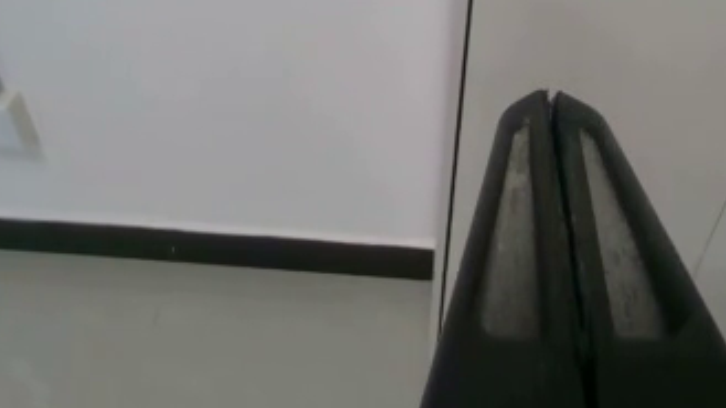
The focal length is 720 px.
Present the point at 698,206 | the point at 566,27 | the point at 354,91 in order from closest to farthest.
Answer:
the point at 566,27 < the point at 698,206 < the point at 354,91

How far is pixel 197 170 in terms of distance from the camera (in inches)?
39.59

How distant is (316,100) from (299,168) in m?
0.119

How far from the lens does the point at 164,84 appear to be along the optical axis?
0.906 meters

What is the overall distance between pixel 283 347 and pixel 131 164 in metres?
0.316

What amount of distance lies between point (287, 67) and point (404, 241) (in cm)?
32.6

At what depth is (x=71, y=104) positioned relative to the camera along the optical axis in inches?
37.41

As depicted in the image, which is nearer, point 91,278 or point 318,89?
point 318,89

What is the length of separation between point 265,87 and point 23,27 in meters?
0.272

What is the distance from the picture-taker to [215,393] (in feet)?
3.270

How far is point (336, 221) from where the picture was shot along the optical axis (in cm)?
104.5

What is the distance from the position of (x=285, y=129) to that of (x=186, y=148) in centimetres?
13.9

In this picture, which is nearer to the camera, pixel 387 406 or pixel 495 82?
pixel 495 82

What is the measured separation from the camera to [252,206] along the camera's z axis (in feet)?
3.420

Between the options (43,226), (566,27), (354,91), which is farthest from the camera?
(43,226)

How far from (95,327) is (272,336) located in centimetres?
23.7

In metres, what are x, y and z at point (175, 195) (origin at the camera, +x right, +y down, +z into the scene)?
(-0.251, -0.015, 1.047)

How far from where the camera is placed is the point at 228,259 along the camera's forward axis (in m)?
1.108

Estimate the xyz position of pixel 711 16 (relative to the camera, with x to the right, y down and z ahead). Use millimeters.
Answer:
(232, -125, 445)

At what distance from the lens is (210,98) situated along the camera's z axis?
913 mm

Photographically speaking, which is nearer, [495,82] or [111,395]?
[495,82]

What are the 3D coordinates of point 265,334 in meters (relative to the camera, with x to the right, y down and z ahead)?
(-0.128, 0.176, 1.048)

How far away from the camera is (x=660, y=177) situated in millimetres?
554
